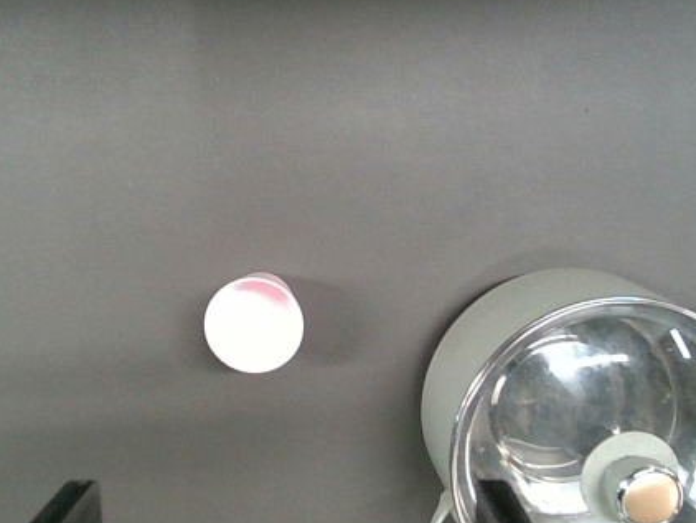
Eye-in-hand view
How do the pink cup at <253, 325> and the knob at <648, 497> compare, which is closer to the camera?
The knob is closer to the camera.
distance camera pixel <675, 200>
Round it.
Around 59 cm.
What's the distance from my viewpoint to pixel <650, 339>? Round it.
Close to 53 cm.
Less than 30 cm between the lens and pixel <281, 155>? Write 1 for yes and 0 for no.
0
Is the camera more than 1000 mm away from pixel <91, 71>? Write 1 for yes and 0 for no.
0
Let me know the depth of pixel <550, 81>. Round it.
57 cm.
